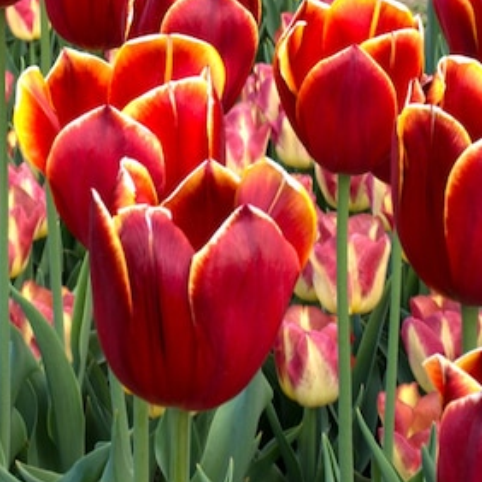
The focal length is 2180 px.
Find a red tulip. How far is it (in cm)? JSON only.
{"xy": [192, 288], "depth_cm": 64.7}
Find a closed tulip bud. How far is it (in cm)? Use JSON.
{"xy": [347, 77], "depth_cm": 76.4}
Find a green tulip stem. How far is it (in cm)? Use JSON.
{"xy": [2, 236], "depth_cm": 89.8}
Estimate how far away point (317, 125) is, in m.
0.776
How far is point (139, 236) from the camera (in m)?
0.643
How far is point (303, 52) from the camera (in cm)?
79.6
